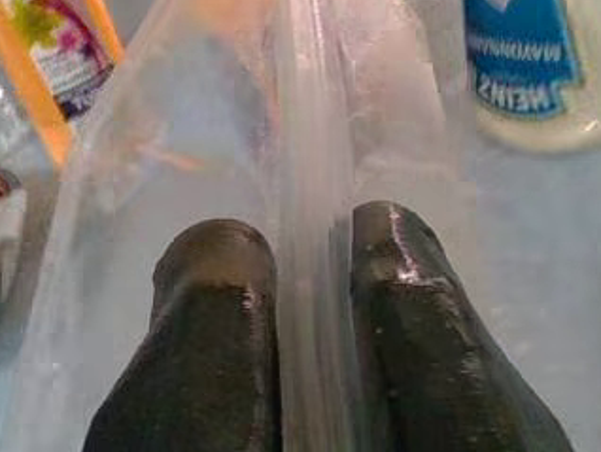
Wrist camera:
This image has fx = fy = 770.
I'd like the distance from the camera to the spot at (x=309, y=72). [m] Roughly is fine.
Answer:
0.11 m
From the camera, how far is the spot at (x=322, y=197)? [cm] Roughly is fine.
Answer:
10 cm
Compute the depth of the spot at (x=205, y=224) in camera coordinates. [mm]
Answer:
87 mm
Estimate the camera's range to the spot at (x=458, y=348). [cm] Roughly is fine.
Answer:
7 cm
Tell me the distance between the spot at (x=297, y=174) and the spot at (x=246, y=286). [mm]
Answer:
28 mm
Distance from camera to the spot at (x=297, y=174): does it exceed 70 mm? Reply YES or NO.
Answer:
YES
